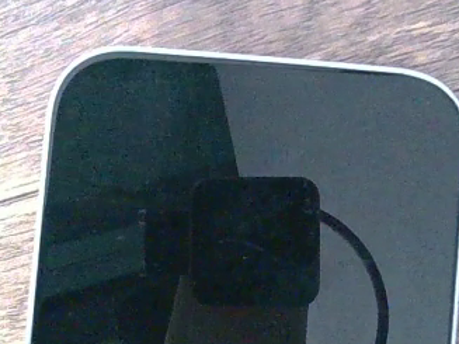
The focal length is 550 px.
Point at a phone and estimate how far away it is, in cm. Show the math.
Position in the image: (244, 306)
Opposite edges: (29, 302), (455, 333)
Span in the image = √((455 - 29)² + (333 - 302)²) = 427 px
Physical span ≈ 7.0 cm
Depth = focal length · physical span / span in the image = 550 · 7.0 / 427 = 9.0 cm
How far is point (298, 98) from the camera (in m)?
0.092
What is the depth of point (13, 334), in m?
0.126
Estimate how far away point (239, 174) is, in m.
0.092
